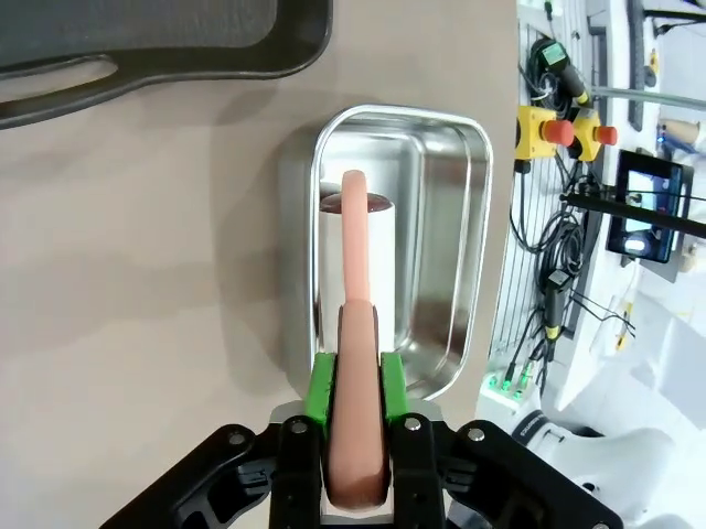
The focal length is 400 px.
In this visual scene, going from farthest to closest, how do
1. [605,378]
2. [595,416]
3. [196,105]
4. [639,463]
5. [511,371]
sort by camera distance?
1. [595,416]
2. [605,378]
3. [511,371]
4. [639,463]
5. [196,105]

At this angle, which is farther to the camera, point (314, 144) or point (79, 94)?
point (314, 144)

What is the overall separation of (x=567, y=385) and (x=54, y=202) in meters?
1.11

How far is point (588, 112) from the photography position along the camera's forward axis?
0.63 metres

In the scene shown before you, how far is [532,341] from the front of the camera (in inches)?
30.50

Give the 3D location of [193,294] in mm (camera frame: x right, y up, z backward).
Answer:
(-86, -13, -206)

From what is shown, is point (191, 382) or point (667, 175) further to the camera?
point (667, 175)

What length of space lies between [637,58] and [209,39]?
1092 mm

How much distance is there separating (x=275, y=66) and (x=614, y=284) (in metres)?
1.12

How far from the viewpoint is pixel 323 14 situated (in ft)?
0.56

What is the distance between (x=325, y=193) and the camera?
9.23 inches

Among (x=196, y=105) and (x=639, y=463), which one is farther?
(x=639, y=463)

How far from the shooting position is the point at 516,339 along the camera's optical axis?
750 millimetres

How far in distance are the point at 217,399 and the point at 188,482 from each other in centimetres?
15.0

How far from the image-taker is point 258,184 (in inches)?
8.30

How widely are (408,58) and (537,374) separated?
0.78 meters

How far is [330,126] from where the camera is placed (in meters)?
0.16

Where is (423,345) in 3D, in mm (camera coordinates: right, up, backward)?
(53, -56, -296)

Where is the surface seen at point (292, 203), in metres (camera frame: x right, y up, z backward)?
(-0.031, 0.035, -0.204)

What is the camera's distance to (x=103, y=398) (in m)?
0.19

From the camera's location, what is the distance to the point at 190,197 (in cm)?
19.1

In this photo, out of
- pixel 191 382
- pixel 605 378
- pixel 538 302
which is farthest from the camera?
pixel 605 378

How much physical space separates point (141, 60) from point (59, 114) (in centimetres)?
5.0
